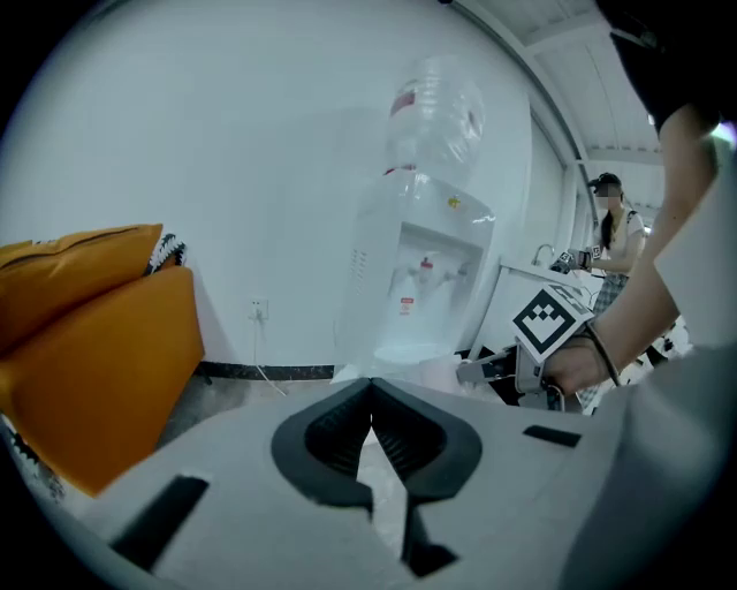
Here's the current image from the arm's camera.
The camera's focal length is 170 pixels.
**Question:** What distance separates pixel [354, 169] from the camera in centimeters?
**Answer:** 55.9 cm or so.

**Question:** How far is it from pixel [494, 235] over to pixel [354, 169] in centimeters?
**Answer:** Around 88.9 cm, point to point.

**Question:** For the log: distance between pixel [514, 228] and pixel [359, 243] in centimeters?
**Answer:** 117.2 cm or so.

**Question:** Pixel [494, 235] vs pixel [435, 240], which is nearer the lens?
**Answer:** Pixel [435, 240] is closer.

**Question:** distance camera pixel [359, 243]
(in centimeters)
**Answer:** The camera is 47.1 cm from pixel [359, 243].

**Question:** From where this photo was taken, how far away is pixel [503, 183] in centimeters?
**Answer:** It's about 80.0 cm away.

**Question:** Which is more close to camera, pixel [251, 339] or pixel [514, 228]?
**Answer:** The closer one is pixel [251, 339].

